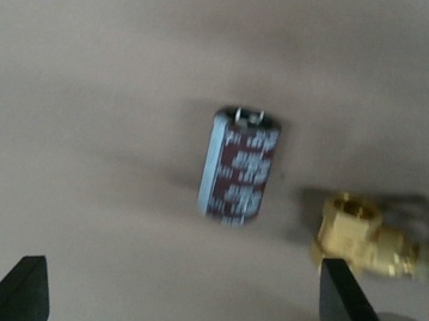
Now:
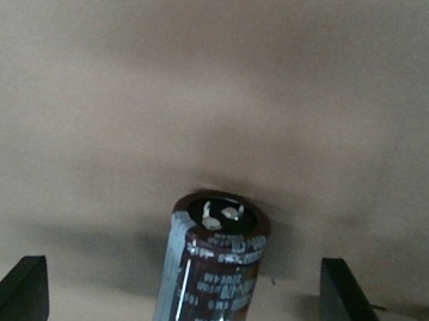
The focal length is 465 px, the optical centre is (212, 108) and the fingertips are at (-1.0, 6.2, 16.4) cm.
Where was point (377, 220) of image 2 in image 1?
[356, 130]
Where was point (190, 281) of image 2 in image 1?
[227, 159]
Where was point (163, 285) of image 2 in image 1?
[206, 167]
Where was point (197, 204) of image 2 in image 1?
[232, 109]
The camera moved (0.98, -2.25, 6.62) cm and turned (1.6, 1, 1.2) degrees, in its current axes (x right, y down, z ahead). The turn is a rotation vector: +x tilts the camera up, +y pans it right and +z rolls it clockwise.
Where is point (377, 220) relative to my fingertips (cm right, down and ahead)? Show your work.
In image 1: (356, 130)
Lens distortion: small
Without the rotation = (356, 130) rotated by (-1.6, -1, -1.2) degrees = (348, 140)
Parallax in y = 140 - 220 = -80 px
Pixels from centre = 140 - 108 = 32 px
Depth = (focal length × move down - pixels from centre × move ahead) / parallax = (465 × (-2.25) - 32 × 6.62) / (-80) = (-1046.25 - 211.84) / (-80) = -1258.09 / (-80) = 15.7 cm
Right of the camera = (x - centre x) × depth / focal length = (377 - 212) × 15.7 / 465 = 5.6 cm
Down from the camera = (y - centre y) × depth / focal length = (220 - 108) × 15.7 / 465 = 3.8 cm
From the fingertips = (right, down, depth) - fingertips = (5.6, 3.8, 15.7) - (-1.0, 6.2, 16.4) = (6.6, -2.4, -0.7) cm
Between the fingers? no
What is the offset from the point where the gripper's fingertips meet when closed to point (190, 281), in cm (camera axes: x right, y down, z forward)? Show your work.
In image 1: (227, 159)
Lens distortion: small
Without the rotation = (227, 159) rotated by (-1.6, -1, -1.2) degrees = (220, 172)
Parallax in y = 172 - 281 = -109 px
Pixels from centre = 172 - 108 = 64 px
Depth = (focal length × move down - pixels from centre × move ahead) / parallax = (465 × (-2.25) - 64 × 6.62) / (-109) = (-1046.25 - 423.68) / (-109) = -1469.93 / (-109) = 13.5 cm
Right of the camera = (x - centre x) × depth / focal length = (190 - 212) × 13.5 / 465 = -0.6 cm
Down from the camera = (y - centre y) × depth / focal length = (281 - 108) × 13.5 / 465 = 5.0 cm
From the fingertips = (right, down, depth) - fingertips = (-0.6, 5.0, 13.5) - (-1.0, 6.2, 16.4) = (0.4, -1.2, -2.9) cm
Between the fingers? maybe
